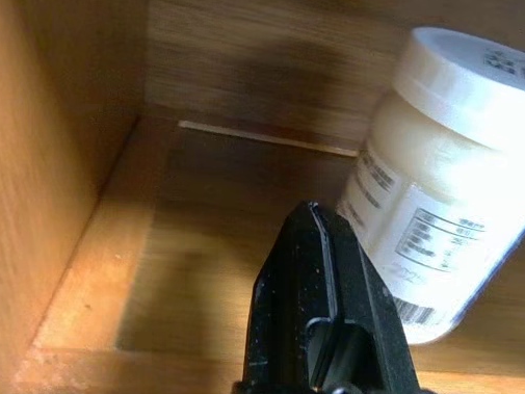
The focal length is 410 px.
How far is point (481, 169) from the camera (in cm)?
11.3
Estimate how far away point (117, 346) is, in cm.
12.2
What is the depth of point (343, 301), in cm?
7.2
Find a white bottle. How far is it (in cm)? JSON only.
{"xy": [477, 130], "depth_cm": 10.7}
